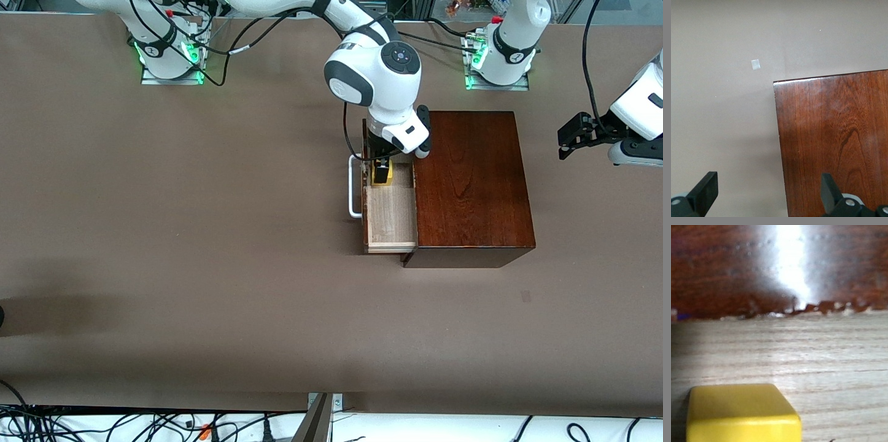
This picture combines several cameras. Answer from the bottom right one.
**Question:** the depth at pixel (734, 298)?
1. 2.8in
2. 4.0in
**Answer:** 1

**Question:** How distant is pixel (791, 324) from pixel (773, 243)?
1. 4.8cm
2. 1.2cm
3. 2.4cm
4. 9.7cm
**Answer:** 4

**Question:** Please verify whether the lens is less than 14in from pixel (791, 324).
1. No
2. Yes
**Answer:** 2

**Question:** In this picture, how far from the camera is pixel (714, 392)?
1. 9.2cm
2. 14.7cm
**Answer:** 2

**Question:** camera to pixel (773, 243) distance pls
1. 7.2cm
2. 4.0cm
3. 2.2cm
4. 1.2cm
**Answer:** 1

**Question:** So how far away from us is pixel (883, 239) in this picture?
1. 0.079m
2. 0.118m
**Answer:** 1

